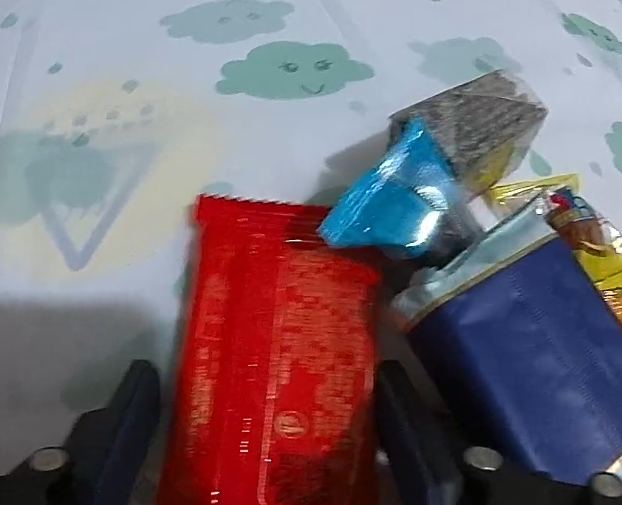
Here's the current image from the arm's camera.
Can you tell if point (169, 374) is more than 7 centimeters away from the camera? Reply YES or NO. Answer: YES
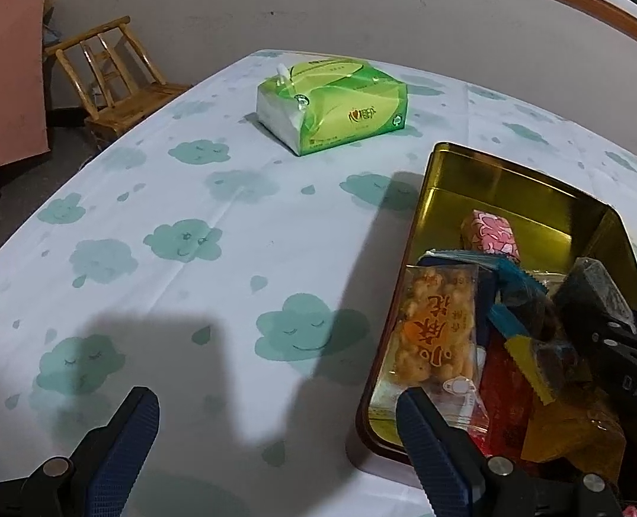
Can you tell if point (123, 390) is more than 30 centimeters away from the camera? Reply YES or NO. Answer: NO
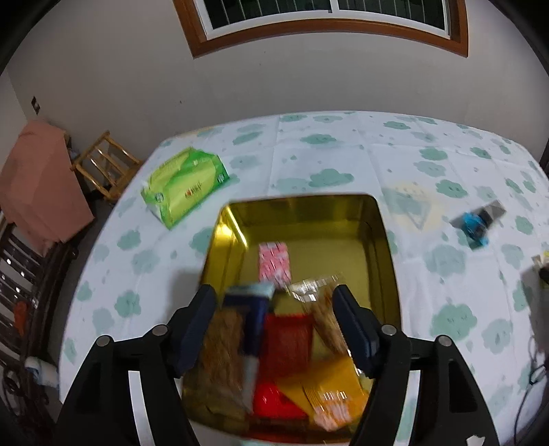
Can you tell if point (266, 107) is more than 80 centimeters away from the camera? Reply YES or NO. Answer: YES
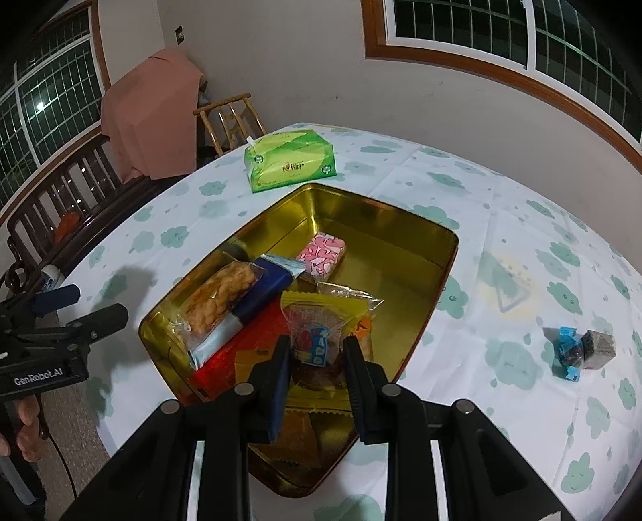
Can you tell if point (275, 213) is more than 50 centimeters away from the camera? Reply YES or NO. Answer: NO
